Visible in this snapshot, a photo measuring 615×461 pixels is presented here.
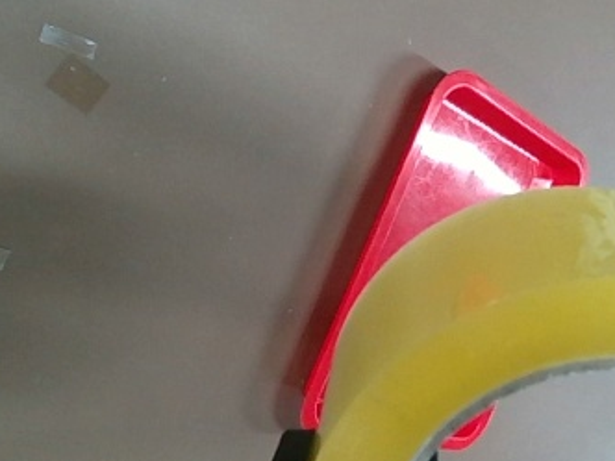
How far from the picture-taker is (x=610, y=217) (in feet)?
0.430

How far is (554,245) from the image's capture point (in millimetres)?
124

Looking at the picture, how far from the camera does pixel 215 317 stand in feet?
1.823

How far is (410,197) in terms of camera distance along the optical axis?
2.080 feet

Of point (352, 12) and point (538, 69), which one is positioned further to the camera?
point (538, 69)

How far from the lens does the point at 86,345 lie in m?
0.501

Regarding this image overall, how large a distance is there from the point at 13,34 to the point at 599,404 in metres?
0.892

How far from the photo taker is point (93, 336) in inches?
19.80

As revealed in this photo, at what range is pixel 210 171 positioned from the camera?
51.4 centimetres

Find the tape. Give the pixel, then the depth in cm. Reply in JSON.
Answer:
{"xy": [584, 304], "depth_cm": 11.1}

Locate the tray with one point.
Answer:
[445, 204]

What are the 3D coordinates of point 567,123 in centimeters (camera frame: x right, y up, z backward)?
(28.2, 11.7, -74.7)

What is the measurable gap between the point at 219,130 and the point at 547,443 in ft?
2.194

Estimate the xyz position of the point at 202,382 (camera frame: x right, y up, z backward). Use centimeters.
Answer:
(-7.8, -11.5, -56.7)

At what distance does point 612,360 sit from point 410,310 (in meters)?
0.036

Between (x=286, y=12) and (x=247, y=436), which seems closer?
(x=286, y=12)

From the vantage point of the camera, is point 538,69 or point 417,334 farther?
point 538,69

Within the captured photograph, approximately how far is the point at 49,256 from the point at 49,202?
35 mm

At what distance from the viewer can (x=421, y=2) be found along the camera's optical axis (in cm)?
57.9
